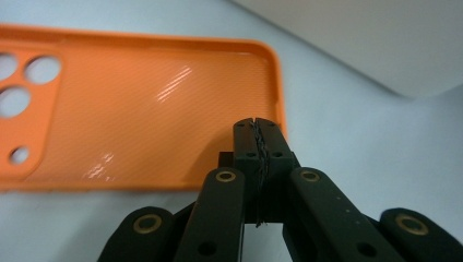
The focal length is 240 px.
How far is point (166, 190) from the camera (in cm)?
10.6
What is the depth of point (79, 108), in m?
0.113
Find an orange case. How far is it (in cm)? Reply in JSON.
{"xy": [122, 127], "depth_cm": 11.2}
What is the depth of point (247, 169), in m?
0.075
